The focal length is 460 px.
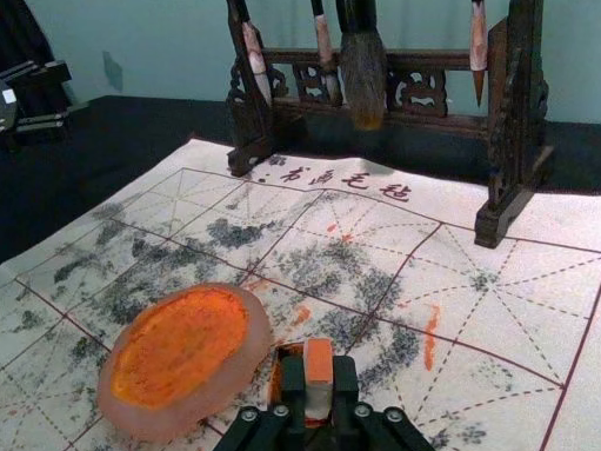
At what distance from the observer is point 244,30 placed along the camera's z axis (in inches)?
15.39

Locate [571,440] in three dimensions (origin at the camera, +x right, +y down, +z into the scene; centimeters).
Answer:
(11.0, 8.8, 18.9)

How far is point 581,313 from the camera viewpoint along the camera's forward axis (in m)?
0.236

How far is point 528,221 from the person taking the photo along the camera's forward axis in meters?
0.299

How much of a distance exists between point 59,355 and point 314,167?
0.838 ft

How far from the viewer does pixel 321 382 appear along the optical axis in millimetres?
146

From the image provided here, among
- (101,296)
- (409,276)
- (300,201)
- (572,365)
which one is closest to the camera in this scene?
(572,365)

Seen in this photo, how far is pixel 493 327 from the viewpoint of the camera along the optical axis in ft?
0.788

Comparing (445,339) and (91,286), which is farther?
(91,286)

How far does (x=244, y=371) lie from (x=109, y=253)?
7.93 inches

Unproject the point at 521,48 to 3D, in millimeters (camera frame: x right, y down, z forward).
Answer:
(123, -98, 256)

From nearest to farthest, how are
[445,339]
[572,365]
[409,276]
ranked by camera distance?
[572,365] < [445,339] < [409,276]

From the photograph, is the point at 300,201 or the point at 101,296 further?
the point at 300,201

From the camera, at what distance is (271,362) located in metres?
0.262

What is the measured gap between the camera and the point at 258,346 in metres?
0.264

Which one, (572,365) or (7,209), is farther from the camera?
(7,209)

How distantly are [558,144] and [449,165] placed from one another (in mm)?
84

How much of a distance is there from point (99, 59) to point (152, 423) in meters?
0.758

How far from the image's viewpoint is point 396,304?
0.268m

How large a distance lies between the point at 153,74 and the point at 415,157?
0.511 m

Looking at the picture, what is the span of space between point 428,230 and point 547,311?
9.4 cm

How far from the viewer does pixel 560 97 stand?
382 mm

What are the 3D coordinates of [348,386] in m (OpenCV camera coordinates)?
(0.015, 0.050, 0.145)
